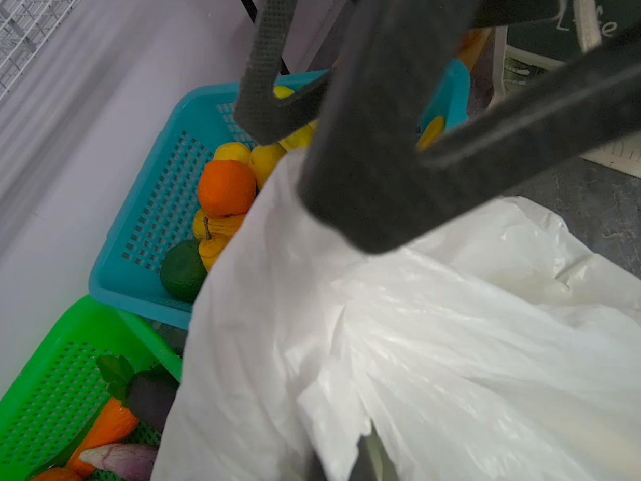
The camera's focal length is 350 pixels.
Which is farther away in this picture, the spot at pixel 590,361 or the spot at pixel 25,351?
The spot at pixel 25,351.

how far away is the spot at pixel 128,216 from the camera in this shot
[millimetres]
398mm.

what's the real distance the spot at pixel 410,301 to the spot at pixel 128,216
[millimetres]
384mm.

What's the depth to the spot at pixel 234,216 in millimetres?
413mm.

From the viewpoint of this shot, is the spot at pixel 12,368 under 810mm away? (Y/N)
Y.

